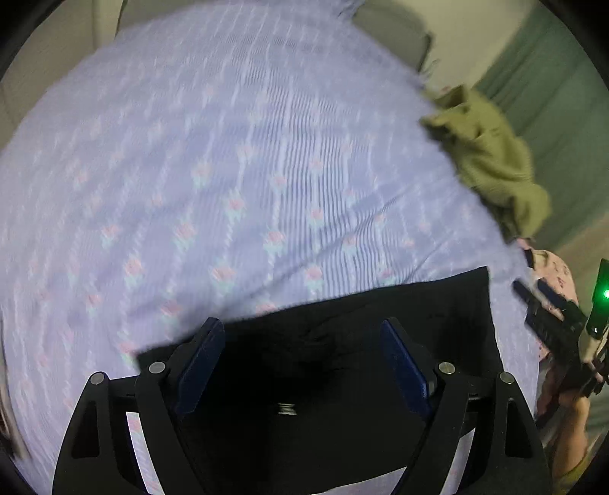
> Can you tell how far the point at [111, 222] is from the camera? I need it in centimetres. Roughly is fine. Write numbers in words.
Twenty-two centimetres.
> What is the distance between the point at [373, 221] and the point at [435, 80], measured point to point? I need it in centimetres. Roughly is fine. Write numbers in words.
One hundred seventy-eight centimetres.
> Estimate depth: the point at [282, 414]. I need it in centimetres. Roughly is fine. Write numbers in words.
Nineteen centimetres.
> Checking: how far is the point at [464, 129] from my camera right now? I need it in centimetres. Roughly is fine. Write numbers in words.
Forty-two centimetres.
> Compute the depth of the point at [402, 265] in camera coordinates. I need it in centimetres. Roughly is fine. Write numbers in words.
Thirty-one centimetres.
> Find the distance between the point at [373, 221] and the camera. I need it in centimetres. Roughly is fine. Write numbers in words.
Thirty-three centimetres.
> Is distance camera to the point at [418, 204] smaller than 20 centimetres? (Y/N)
N.
